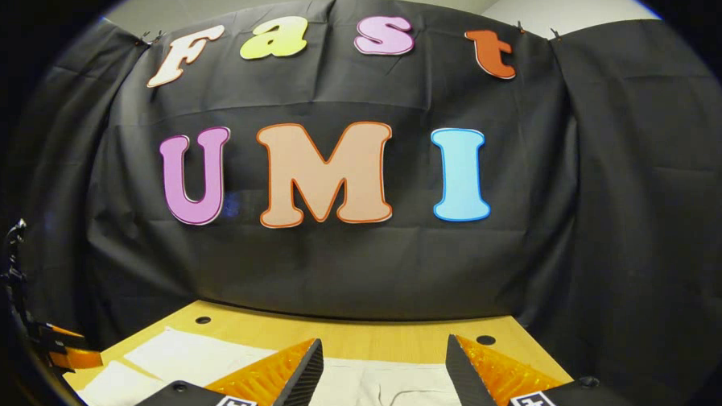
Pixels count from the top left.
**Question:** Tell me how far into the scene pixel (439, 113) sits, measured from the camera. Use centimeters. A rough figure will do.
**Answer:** Roughly 70 cm from the viewpoint.

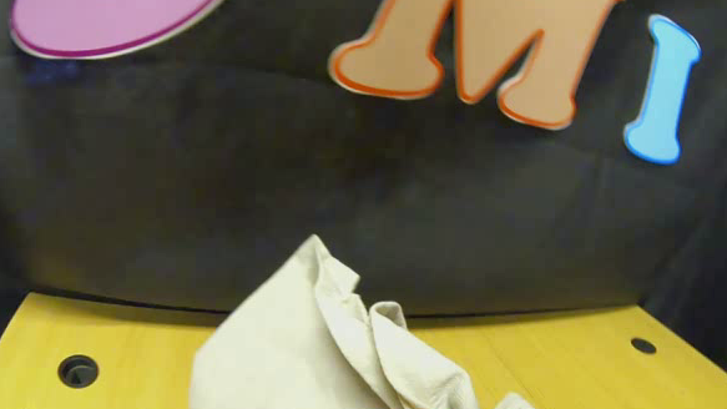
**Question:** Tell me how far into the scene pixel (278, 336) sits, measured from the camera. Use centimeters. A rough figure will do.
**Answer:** Roughly 18 cm from the viewpoint.

